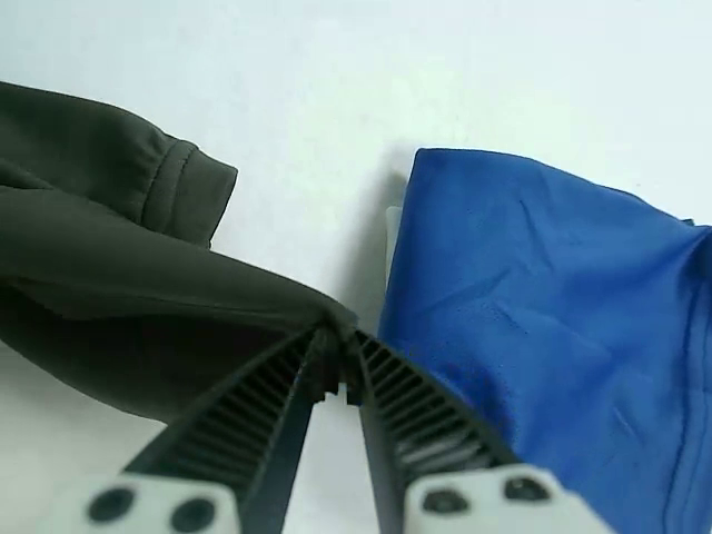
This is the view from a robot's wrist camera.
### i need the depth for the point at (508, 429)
6.4 in.

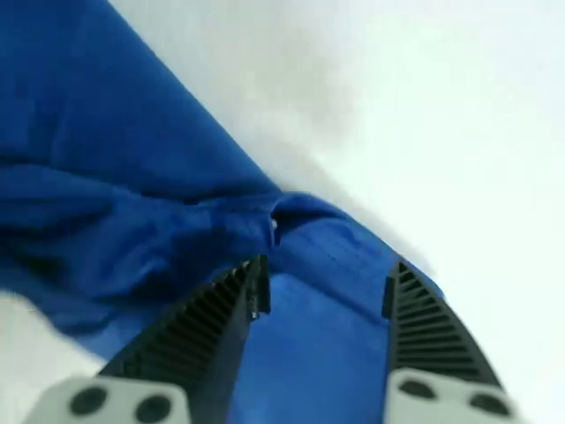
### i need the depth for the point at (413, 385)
3.0 in.

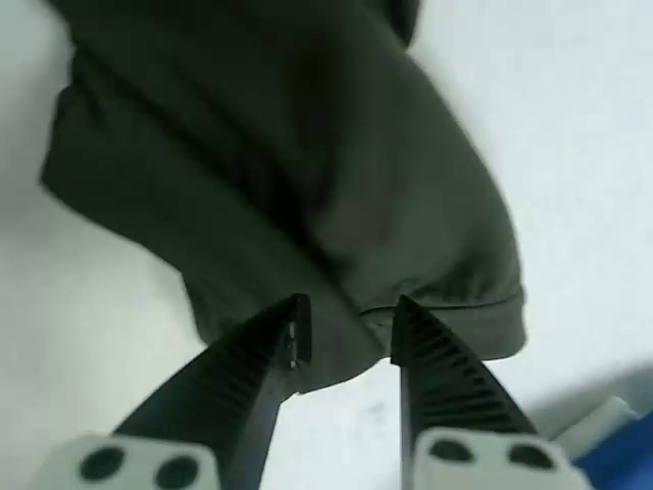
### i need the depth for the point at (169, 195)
6.6 in.

